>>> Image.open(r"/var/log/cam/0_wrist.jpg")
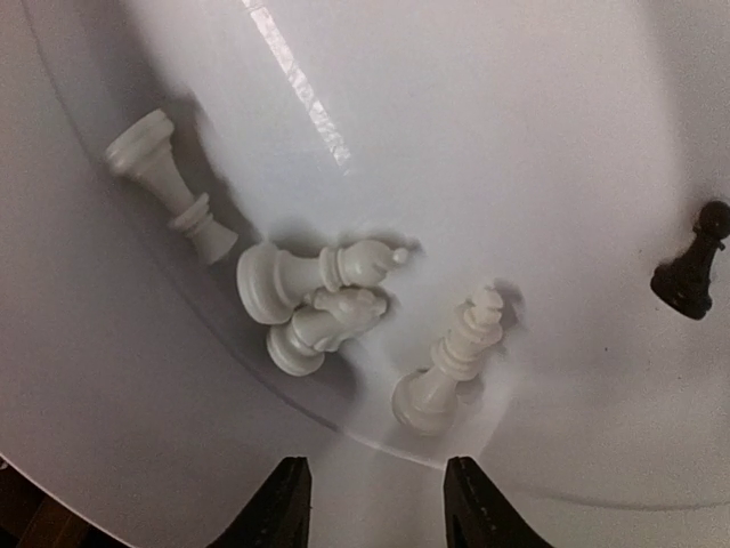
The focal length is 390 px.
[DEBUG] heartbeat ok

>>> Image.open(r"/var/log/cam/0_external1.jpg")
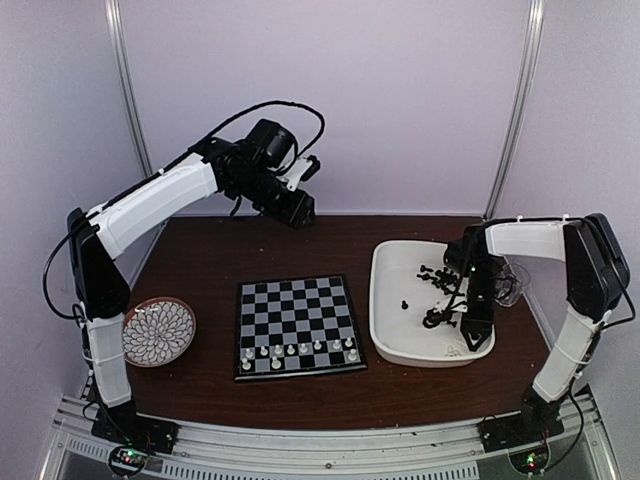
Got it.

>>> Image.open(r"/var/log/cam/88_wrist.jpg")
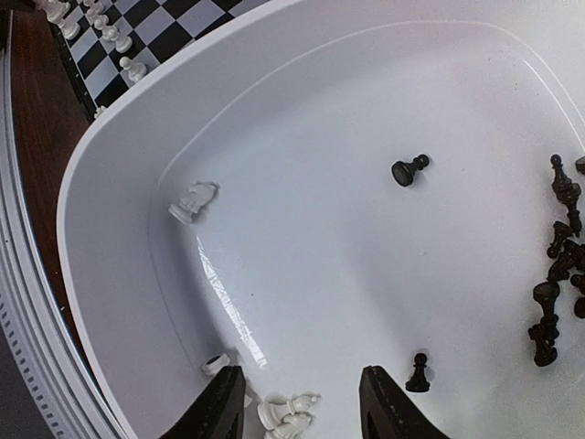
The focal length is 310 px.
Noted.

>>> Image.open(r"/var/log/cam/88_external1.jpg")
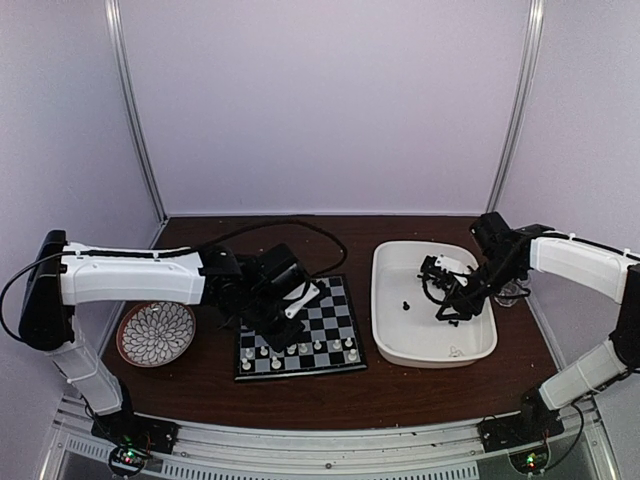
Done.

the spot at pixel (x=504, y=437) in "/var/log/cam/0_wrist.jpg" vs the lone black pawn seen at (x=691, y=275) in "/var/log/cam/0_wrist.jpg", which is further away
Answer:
the spot at pixel (x=504, y=437) in "/var/log/cam/0_wrist.jpg"
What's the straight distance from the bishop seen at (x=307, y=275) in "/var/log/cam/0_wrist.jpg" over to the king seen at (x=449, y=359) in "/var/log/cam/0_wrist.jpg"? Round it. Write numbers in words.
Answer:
four centimetres
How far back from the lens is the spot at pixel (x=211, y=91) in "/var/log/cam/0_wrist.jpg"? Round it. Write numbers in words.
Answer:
seven centimetres
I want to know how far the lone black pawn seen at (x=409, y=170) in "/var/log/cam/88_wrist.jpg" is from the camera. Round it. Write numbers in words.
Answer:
seventeen centimetres
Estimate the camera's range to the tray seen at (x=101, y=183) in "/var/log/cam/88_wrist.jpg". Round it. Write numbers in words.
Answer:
fifteen centimetres
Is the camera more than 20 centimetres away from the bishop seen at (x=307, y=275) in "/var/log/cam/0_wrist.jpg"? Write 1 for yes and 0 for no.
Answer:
0
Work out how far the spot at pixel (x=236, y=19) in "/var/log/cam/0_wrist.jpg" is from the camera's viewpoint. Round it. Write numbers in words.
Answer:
six centimetres
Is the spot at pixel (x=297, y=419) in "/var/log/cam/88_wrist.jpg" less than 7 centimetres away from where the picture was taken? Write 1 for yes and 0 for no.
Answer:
0
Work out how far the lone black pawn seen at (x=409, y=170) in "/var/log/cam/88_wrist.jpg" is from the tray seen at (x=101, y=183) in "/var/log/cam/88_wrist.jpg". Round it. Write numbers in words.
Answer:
eighteen centimetres
